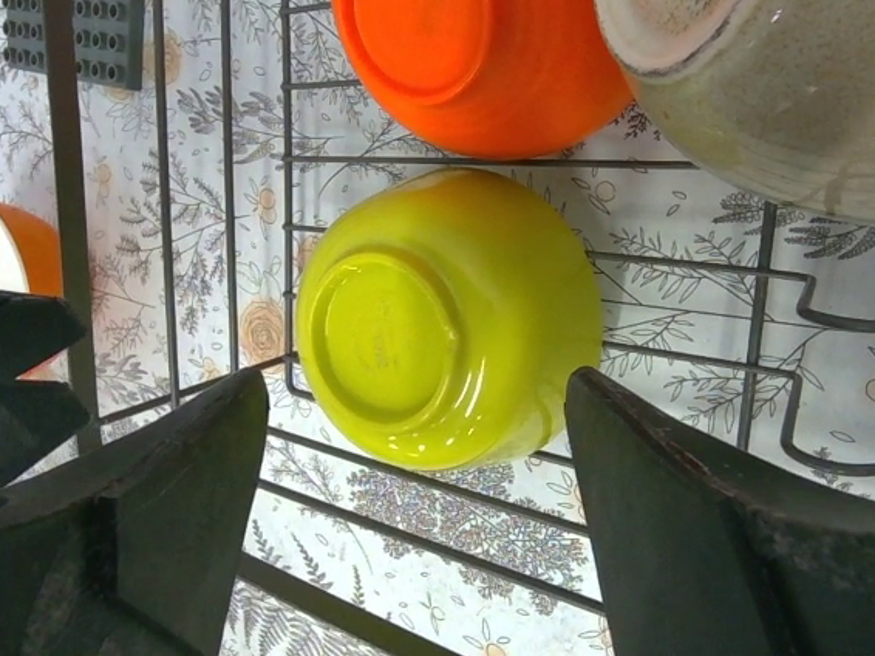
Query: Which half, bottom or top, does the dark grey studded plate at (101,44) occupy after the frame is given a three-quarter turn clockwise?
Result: bottom
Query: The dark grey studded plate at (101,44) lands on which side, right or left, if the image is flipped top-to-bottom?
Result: left
